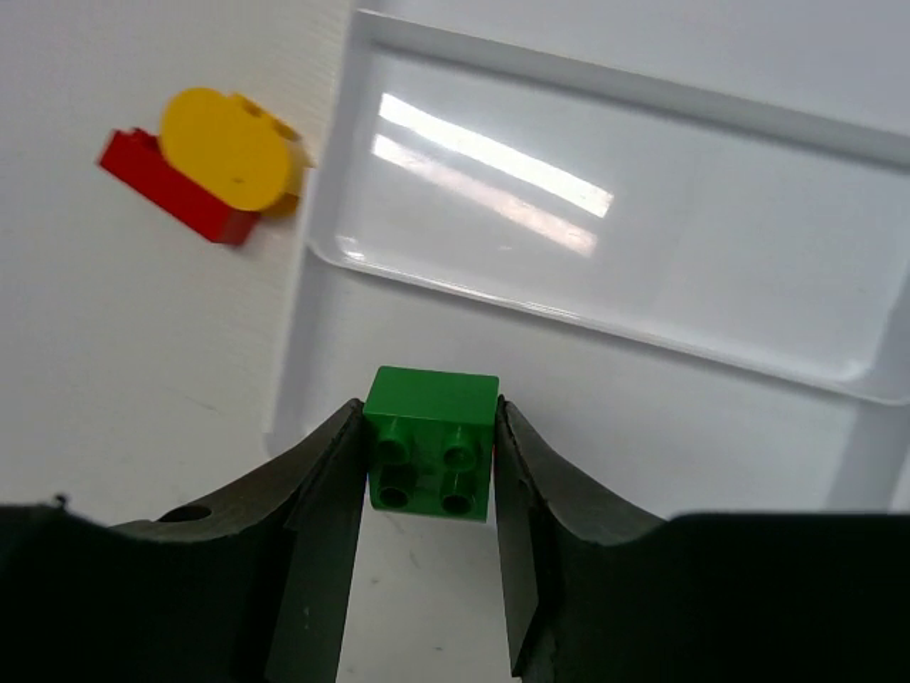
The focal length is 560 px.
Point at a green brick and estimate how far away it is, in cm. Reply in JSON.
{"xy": [431, 419], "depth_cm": 12.5}
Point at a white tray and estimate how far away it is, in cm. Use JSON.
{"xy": [687, 224], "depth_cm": 25.4}
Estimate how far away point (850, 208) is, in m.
0.25
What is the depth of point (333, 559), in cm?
10.1
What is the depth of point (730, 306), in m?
0.26
